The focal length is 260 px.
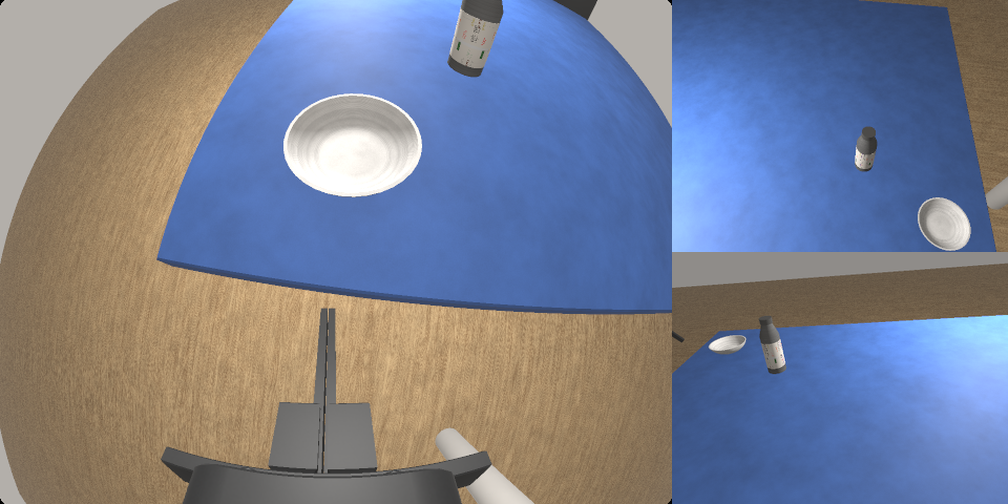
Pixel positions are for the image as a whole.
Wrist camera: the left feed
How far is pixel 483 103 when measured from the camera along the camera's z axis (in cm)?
22.6

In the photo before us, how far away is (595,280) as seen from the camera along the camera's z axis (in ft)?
0.530

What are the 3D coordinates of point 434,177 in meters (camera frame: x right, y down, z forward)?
(0.083, -0.063, 0.203)

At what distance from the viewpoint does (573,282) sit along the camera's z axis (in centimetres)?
16.5

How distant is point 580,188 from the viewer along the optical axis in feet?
0.621

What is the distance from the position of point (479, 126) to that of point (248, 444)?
1097mm

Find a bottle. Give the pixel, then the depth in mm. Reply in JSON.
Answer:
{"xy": [475, 36], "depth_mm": 185}

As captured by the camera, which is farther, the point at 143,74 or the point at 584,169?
the point at 143,74

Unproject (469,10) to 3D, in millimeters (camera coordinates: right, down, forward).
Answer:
(140, -254, 162)

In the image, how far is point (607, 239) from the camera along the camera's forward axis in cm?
17.1

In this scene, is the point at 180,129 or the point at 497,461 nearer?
the point at 497,461

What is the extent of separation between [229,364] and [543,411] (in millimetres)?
1256

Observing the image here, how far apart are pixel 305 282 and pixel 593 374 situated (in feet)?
4.573

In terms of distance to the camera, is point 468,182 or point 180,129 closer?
point 468,182

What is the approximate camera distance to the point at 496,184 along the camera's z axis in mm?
197

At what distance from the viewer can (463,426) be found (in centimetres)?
70.1

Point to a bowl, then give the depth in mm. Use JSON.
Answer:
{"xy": [351, 145], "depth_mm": 212}

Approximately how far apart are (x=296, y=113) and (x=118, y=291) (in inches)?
50.85

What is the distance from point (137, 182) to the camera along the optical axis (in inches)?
44.40
